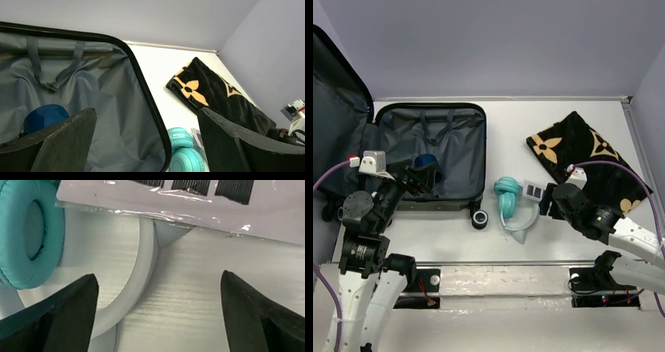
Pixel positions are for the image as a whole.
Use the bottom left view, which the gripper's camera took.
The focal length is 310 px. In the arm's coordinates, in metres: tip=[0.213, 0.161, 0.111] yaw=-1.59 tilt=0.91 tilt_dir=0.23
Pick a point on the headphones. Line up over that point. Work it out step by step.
Headphones: pixel (12, 231)
Spot straight below the gripper: (198, 266)
Gap right in the picture ≈ -0.108 m
Gap up in the picture ≈ 0.027 m
Picture right, in the arm's axes = (cos(yaw), sin(yaw)) = (cos(-1.59), sin(-1.59)) = (-0.019, -1.000)
Picture up, in the arm's axes = (-sin(yaw), cos(yaw)) = (1.000, -0.019)
Move = gap right · picture right + gap up · picture up = -0.108 · (-0.019, -1.000) + 0.027 · (1.000, -0.019) = (0.029, 0.107) m
New position = tip + move = (0.213, 0.161) + (0.029, 0.107) = (0.242, 0.268) m
Length of the move = √(0.029² + 0.107²) = 0.111 m
Lined up already (within 0.02 m)? 0.111 ≥ 0.02, so no
